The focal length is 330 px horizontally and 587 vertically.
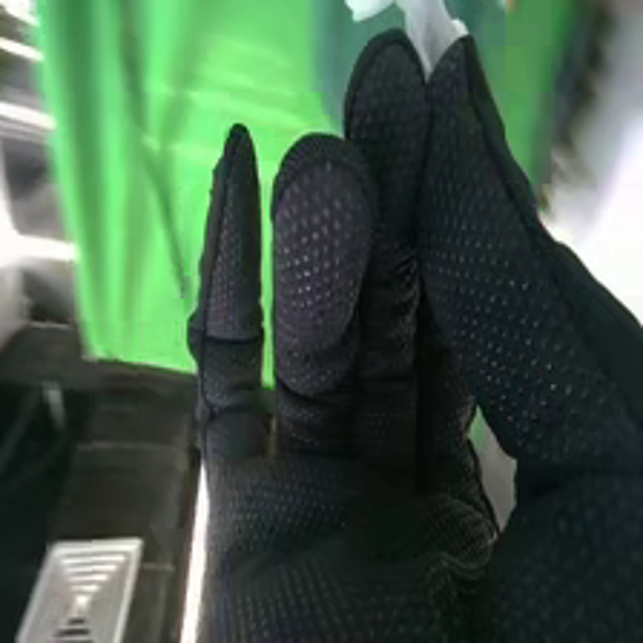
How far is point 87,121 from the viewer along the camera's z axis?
112.5 centimetres

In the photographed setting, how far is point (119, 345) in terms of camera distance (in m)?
1.426

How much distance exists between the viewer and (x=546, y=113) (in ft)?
4.307

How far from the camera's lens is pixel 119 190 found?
1.215 m

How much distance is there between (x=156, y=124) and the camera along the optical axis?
1140mm

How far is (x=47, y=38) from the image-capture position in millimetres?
1036

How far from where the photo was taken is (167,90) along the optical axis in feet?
3.608

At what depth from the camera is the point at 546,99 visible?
129.3 centimetres

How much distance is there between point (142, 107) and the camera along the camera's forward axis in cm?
111.8
